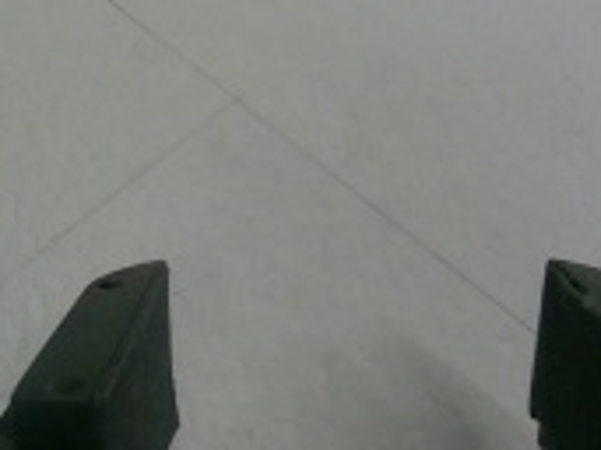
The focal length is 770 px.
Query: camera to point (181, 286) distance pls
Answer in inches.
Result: 5.2 in
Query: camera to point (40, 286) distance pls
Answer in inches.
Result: 5.2 in
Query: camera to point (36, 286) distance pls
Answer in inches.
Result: 5.2 in
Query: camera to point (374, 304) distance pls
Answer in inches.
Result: 5.2 in
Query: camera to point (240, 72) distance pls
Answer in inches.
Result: 6.2 in
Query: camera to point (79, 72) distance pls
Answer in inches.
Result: 6.2 in
